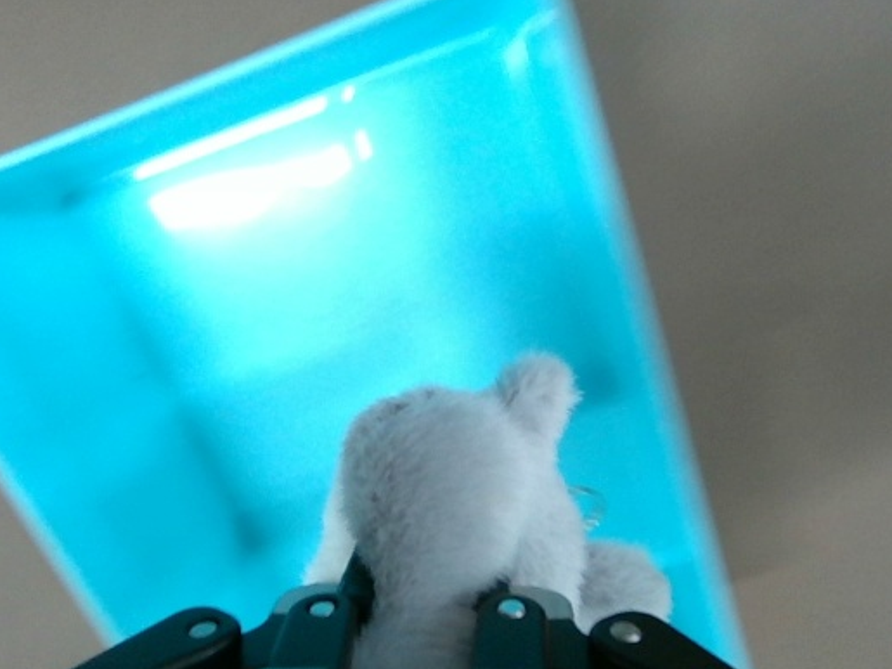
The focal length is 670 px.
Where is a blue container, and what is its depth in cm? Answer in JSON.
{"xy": [262, 305], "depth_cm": 32.7}
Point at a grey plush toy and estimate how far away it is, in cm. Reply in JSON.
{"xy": [452, 494], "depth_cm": 14.1}
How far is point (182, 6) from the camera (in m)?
0.283
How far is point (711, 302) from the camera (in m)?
0.329
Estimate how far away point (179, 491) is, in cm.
33.0
